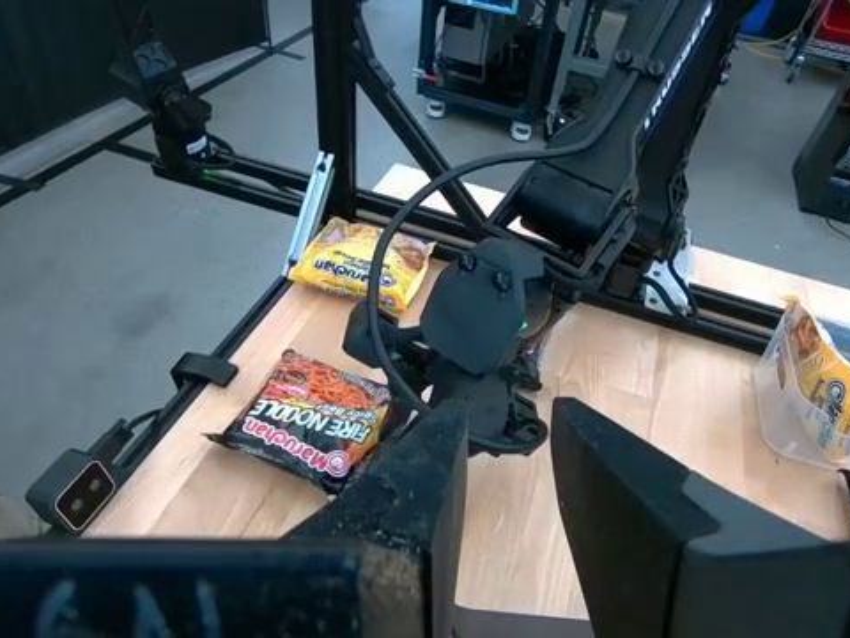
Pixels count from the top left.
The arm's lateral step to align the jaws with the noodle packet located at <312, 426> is 0.130 m left.
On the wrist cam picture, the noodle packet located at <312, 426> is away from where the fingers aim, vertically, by 0.201 m down.
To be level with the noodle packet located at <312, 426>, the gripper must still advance 0.334 m.
